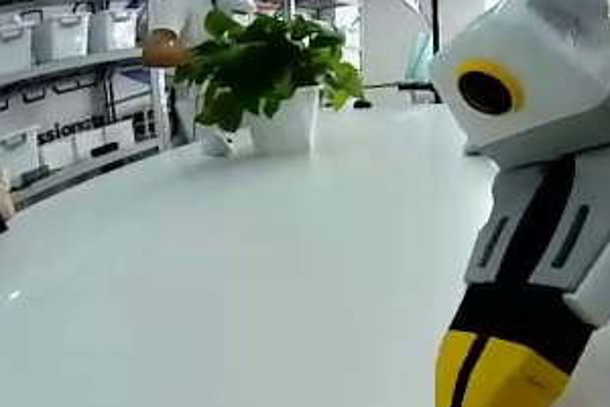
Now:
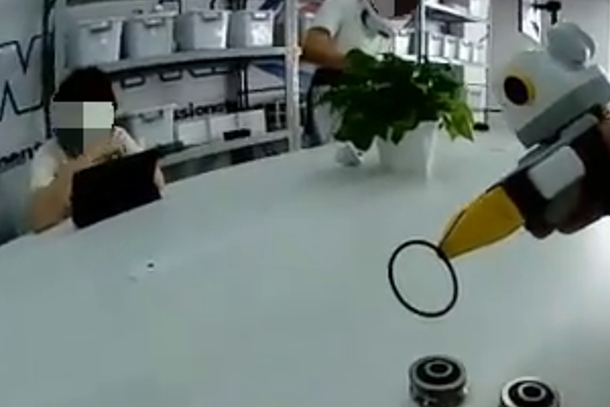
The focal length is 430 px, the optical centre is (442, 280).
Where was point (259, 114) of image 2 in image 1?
[127, 126]
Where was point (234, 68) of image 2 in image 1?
[99, 78]
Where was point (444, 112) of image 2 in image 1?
[326, 72]
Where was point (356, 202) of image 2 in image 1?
[226, 192]
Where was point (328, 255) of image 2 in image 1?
[186, 268]
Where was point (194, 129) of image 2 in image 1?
[60, 150]
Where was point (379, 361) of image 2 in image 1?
out of view
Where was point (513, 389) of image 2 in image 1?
out of view
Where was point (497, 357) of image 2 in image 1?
out of view
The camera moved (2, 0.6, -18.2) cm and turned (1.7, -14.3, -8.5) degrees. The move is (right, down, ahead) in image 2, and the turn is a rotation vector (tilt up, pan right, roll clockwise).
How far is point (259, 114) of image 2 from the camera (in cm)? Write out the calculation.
In image 1: (127, 126)
Lens distortion: too large to triangulate
Depth by eye ≈ 253.7 cm
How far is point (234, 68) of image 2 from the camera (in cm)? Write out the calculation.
In image 1: (99, 78)
Lens distortion: too large to triangulate
Depth by eye ≈ 255.2 cm
